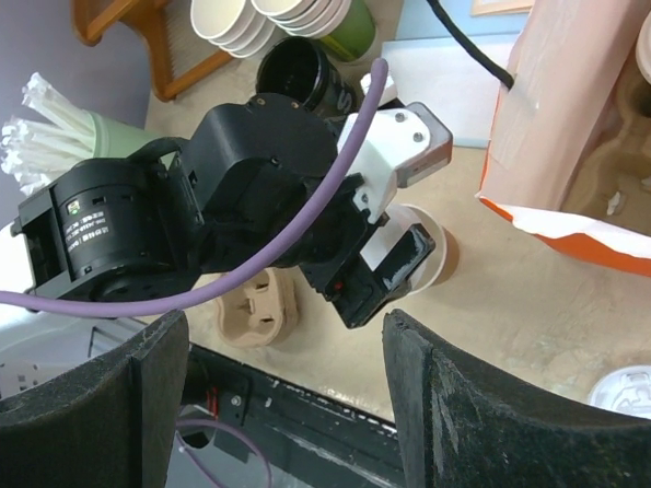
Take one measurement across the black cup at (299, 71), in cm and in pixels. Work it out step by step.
True span ≈ 11.5 cm
Edge pixels: (263, 58), (355, 93)
Apparent span = sqrt((355 - 263)^2 + (93 - 58)^2) = 98 px
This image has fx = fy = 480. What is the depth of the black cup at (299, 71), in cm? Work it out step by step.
Depth = focal length * true span / apparent span = 480 * 11.5 / 98 = 56.3 cm
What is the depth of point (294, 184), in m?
0.243
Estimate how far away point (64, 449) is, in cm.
6.8
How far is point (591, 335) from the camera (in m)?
0.434
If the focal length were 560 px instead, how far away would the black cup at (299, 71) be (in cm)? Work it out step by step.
Depth = focal length * true span / apparent span = 560 * 11.5 / 98 = 65.7 cm
